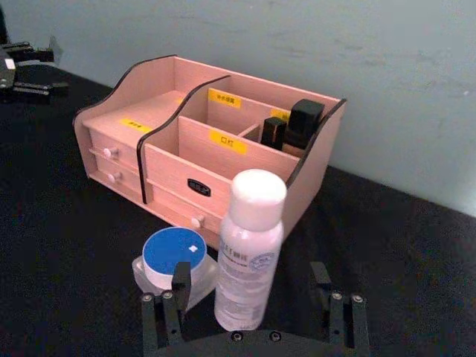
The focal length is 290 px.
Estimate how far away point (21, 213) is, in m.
0.345
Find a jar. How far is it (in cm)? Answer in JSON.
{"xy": [172, 256], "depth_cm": 24.3}
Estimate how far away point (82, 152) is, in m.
0.383
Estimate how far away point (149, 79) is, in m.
0.435
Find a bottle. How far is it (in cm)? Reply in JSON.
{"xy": [247, 253], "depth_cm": 18.9}
